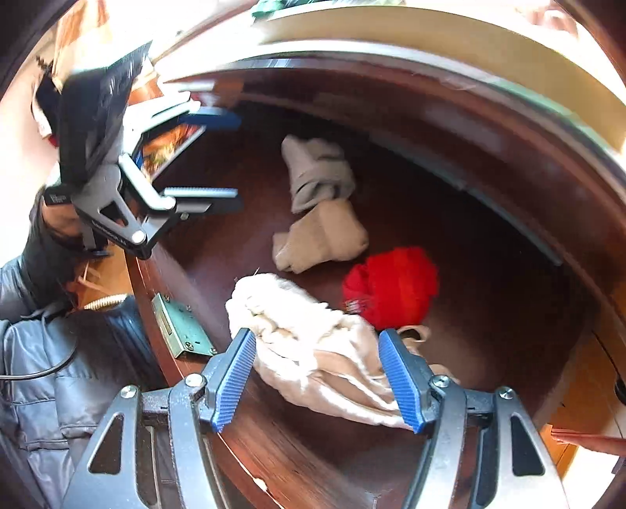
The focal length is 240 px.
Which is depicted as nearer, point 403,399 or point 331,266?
point 403,399

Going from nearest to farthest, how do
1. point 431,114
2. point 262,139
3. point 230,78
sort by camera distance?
point 431,114 → point 230,78 → point 262,139

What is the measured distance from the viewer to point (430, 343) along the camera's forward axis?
6.37 inches

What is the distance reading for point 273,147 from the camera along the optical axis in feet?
0.881

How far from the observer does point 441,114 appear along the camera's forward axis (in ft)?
0.283

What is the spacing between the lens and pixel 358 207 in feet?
0.711

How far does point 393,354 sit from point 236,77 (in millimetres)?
273

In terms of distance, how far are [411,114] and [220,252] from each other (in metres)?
0.208

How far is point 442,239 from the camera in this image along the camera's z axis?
0.187 meters

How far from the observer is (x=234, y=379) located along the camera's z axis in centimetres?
8.6

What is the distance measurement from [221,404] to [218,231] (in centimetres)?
21.0

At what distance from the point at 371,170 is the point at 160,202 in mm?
195

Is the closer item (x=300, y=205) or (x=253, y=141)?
(x=300, y=205)

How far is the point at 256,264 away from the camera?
219mm

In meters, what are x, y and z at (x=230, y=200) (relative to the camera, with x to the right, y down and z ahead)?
(-0.057, -0.049, 0.150)

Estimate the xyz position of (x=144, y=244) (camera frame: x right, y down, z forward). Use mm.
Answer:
(-99, -17, 115)

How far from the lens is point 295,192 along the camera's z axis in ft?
0.689
